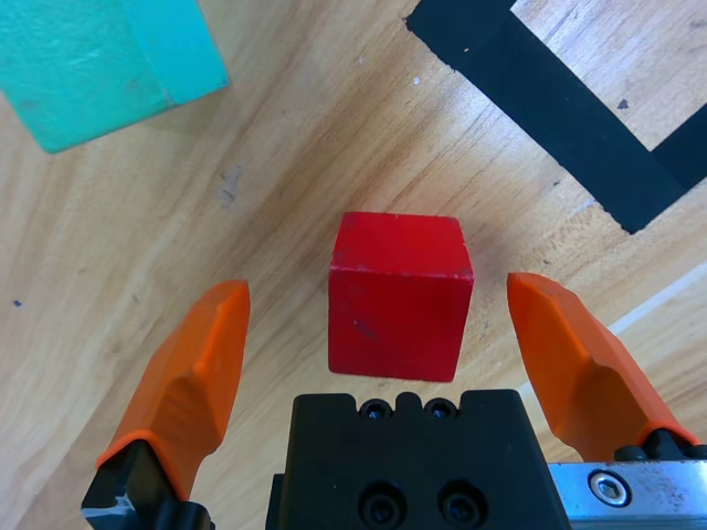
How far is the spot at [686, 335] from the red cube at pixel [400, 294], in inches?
4.9 in
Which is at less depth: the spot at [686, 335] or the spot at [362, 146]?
the spot at [362, 146]
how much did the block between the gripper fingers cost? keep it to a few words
can't tell from the photo
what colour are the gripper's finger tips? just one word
orange
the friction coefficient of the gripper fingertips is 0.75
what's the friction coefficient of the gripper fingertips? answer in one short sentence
the fingertips' friction coefficient is 0.75.
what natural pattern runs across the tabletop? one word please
woodgrain
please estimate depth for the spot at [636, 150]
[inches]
5.3 in
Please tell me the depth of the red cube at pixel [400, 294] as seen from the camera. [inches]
4.8 in
